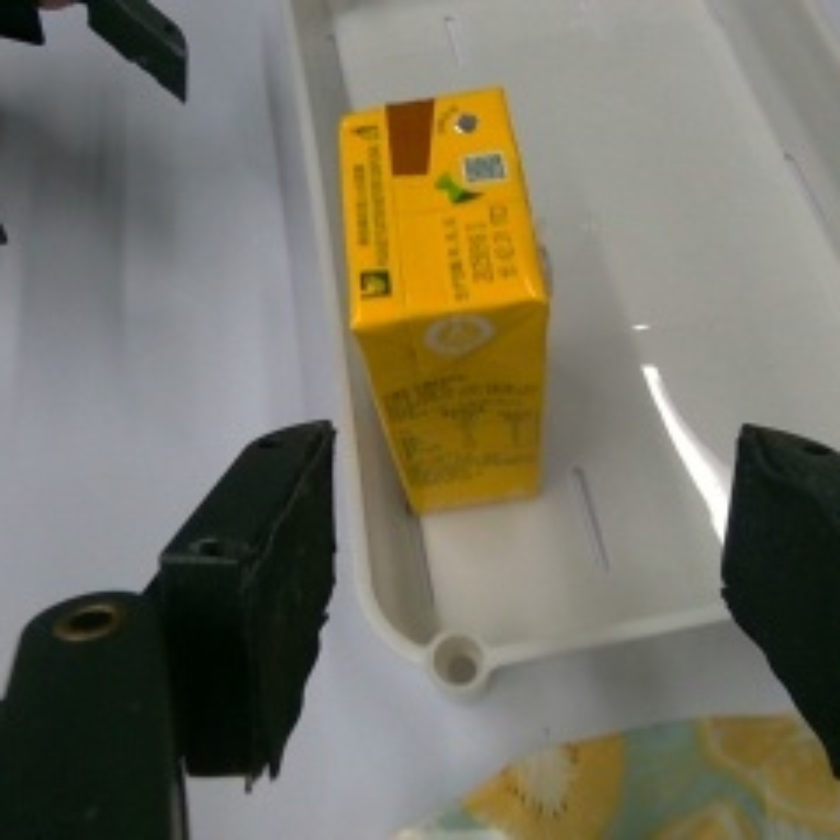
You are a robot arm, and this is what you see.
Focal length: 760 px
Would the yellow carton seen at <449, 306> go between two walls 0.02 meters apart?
no
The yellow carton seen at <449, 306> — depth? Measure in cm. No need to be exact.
Somewhere near 15 centimeters.
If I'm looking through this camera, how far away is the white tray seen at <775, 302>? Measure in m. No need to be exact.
Maybe 0.28 meters.
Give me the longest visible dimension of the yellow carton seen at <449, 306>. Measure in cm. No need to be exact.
Maybe 12 centimeters.
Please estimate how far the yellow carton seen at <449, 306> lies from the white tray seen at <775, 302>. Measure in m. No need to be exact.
Looks like 0.17 meters.
